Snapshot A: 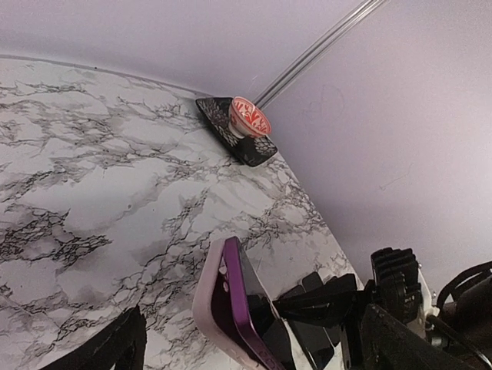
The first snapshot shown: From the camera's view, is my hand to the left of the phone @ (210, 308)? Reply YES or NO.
NO

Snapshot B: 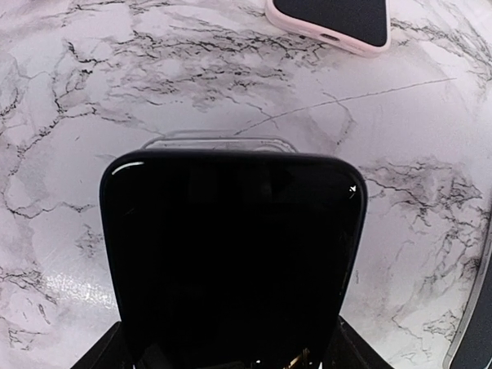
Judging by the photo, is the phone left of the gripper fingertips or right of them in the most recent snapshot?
right

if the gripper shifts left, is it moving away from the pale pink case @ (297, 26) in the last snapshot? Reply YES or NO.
YES

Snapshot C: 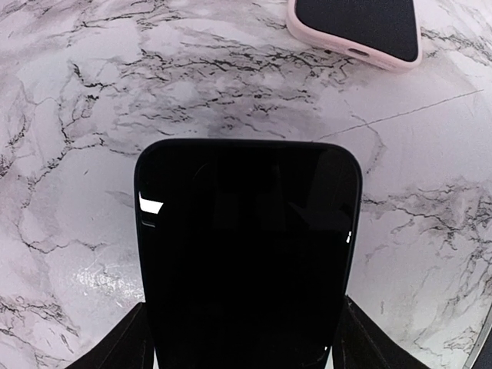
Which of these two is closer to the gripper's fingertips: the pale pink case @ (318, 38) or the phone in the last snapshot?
the phone

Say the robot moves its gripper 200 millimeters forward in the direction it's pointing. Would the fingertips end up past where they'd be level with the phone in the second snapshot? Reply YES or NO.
YES

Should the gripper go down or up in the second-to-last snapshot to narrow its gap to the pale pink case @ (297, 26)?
up

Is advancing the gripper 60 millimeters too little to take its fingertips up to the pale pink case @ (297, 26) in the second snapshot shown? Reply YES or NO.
YES

